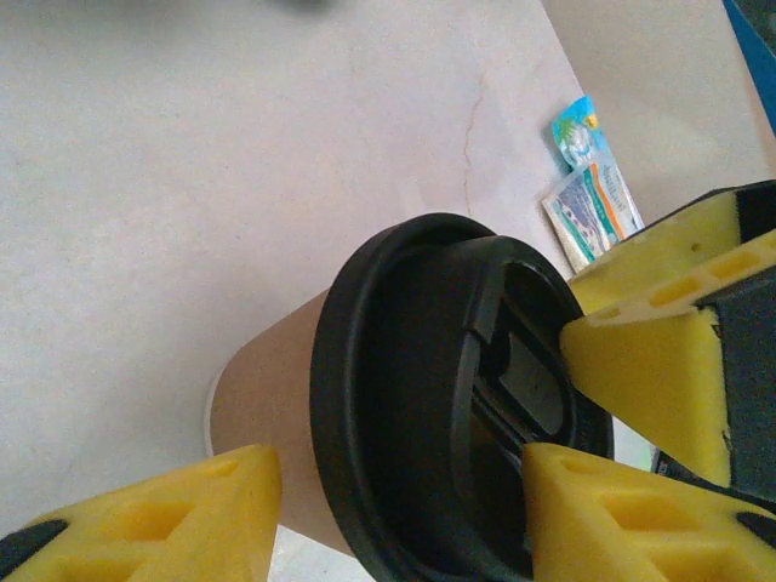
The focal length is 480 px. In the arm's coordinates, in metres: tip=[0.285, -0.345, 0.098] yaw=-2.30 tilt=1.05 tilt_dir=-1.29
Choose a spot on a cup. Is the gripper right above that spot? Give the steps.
Cup: pixel (364, 400)
Spot straight below the gripper: (396, 467)
Offset right in the image ≈ -0.011 m
Offset up in the image ≈ 0.011 m
Image right, in the arm's axes = (cos(yaw), sin(yaw)) = (cos(-2.30), sin(-2.30)) = (-0.666, -0.746)
Image up, in the arm's axes = (-sin(yaw), cos(yaw)) = (0.746, -0.666)
Move = offset right × image right + offset up × image up = -0.011 × (-0.666, -0.746) + 0.011 × (0.746, -0.666) = (0.016, 0.001) m
New position = tip + move = (0.285, -0.345) + (0.016, 0.001) = (0.301, -0.344) m
Length of the move = √(0.016² + 0.001²) = 0.016 m
Lined up (within 0.02 m)? 0.016 < 0.02, so yes
